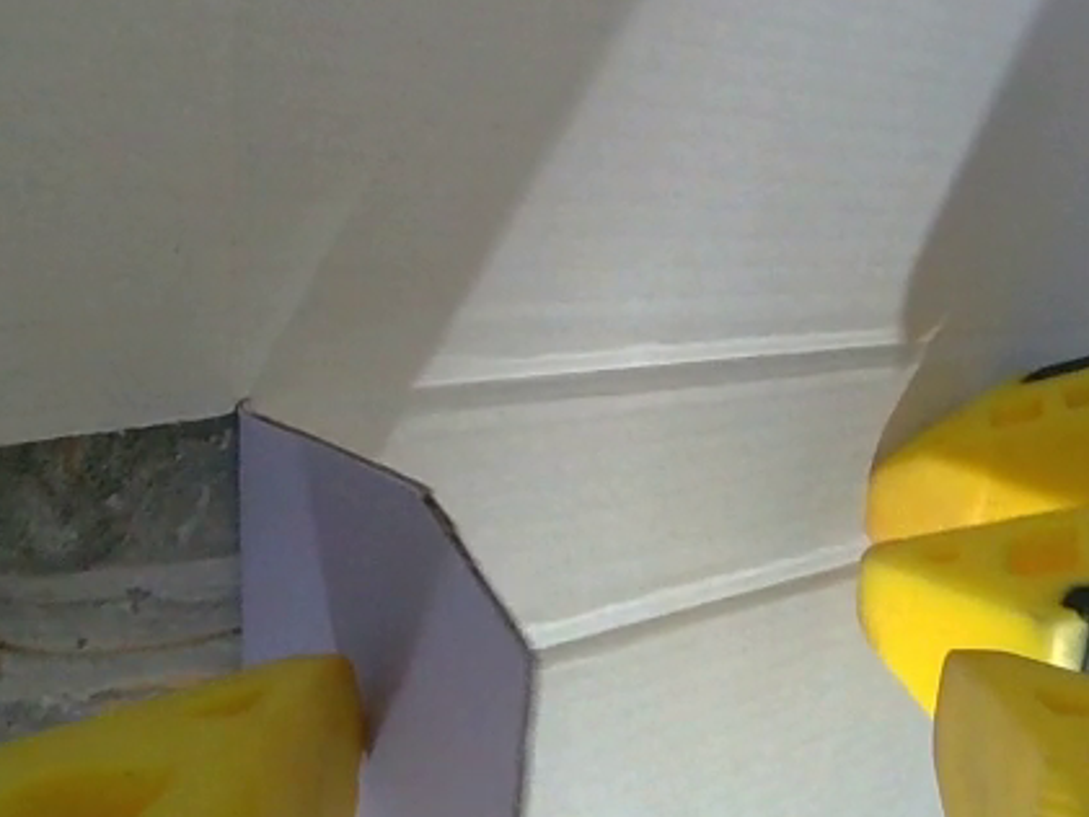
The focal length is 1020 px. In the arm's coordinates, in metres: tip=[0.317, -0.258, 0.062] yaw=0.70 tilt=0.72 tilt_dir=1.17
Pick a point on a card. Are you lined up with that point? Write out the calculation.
Card: at (391, 652)
Going straight down, the gripper lands at: (424, 566)
Gap right in the picture ≈ -0.019 m
Gap up in the picture ≈ 0.007 m (as if seen from straight overhead; perspective puts the point's pixel below the landing spot)
Picture right, in the arm's axes = (cos(yaw), sin(yaw)) = (cos(0.70), sin(0.70)) = (0.765, 0.644)
Picture up, in the arm's axes = (-sin(yaw), cos(yaw)) = (-0.644, 0.765)
Move = gap right × picture right + gap up × picture up = -0.019 × (0.765, 0.644) + 0.007 × (-0.644, 0.765) = (-0.019, -0.007) m
Target = tip + move = (0.317, -0.258) + (-0.019, -0.007) = (0.298, -0.265) m
Length of the move = √((-0.019)² + (-0.007)²) = 0.02025 m
Lined up (within 0.02 m)? 0.02025 ≥ 0.02, so no
